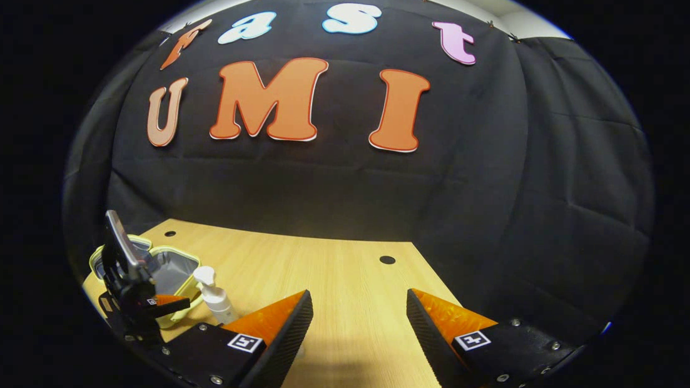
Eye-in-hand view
Distance of the spot at [233, 120] relative to the spot at [229, 274]? Measure in cm. Leave out the unit.
52.9
I'm trying to figure out how much farther back the spot at [226, 214] is than the spot at [381, 308]. Any idea? Measure in cm. Leave out the unit.
27.8
At what distance from the camera does the spot at [233, 120] appear? Measure in cm. Leave out the unit.
53.9
